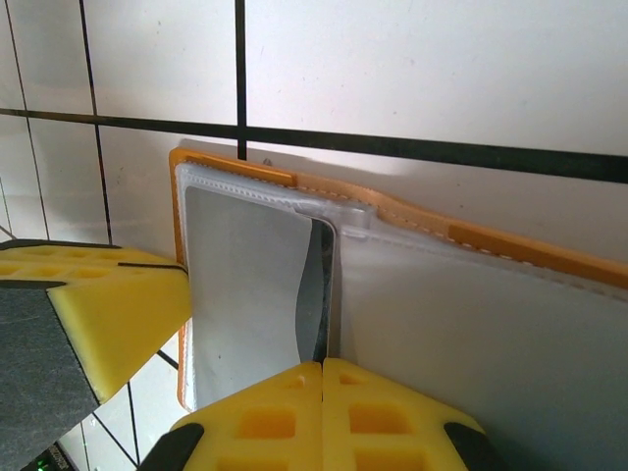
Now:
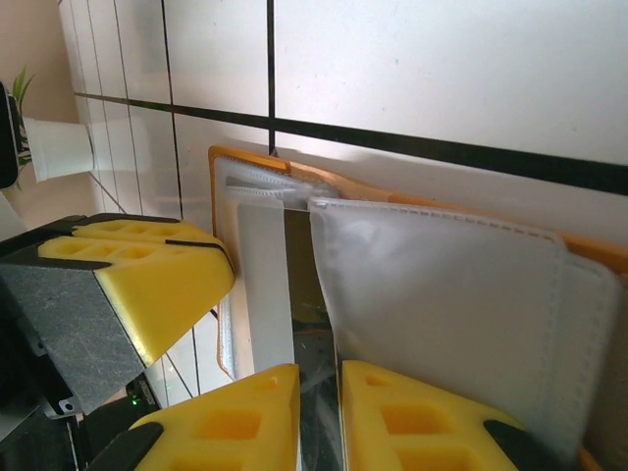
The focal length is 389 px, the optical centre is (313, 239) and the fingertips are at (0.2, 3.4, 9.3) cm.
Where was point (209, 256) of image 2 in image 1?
[174, 277]
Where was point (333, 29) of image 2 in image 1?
[327, 28]
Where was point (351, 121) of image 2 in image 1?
[353, 127]
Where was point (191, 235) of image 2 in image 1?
[144, 259]
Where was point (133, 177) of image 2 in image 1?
[36, 203]
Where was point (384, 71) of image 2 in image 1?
[395, 72]
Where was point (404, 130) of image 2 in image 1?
[424, 134]
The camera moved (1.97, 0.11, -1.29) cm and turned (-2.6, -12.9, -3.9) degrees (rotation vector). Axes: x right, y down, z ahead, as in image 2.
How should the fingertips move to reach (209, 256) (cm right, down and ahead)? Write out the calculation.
In image 1: (174, 277)
Lens distortion: small
Corrected for the turn = (174, 277) rotated by (2.6, 12.9, 3.9) degrees = (266, 252)
Shift in x = 266 - 209 = 57 px
Pixels from centre = 266 - 313 = -47 px
Depth = (focal length * move right - pixels from centre * move ahead) / shift = (389 * 1.97 - (-47) * (-1.29)) / 57 = (766.33 - 60.63) / 57 = 705.7 / 57 = 12.4 cm
Right of the camera = (x - centre x) * depth / focal length = (209 - 313) * 12.4 / 389 = -3.3 cm
Down from the camera = (y - centre y) * depth / focal length = (256 - 239) * 12.4 / 389 = 0.5 cm
From the fingertips = (right, down, depth) - fingertips = (-3.3, 0.5, 12.4) - (0.2, 3.4, 9.3) = (-3.5, -2.9, 3.1) cm
Would closing now pinch that exact spot? no
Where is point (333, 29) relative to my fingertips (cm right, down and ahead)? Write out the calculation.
In image 1: (327, 28)
Lens distortion: small
Corrected for the turn = (327, 28) rotated by (2.6, 12.9, 3.9) degrees = (435, 0)
Shift in x = 435 - 333 = 102 px
Pixels from centre = 435 - 313 = 122 px
Depth = (focal length * move right - pixels from centre * move ahead) / shift = (389 * 1.97 - 122 * (-1.29)) / 102 = (766.33 - (-157.38)) / 102 = 923.71 / 102 = 9.1 cm
Right of the camera = (x - centre x) * depth / focal length = (333 - 313) * 9.1 / 389 = 0.5 cm
Down from the camera = (y - centre y) * depth / focal length = (29 - 239) * 9.1 / 389 = -4.9 cm
From the fingertips = (right, down, depth) - fingertips = (0.5, -4.9, 9.1) - (0.2, 3.4, 9.3) = (0.3, -8.3, -0.2) cm
Would closing now pinch that exact spot? no
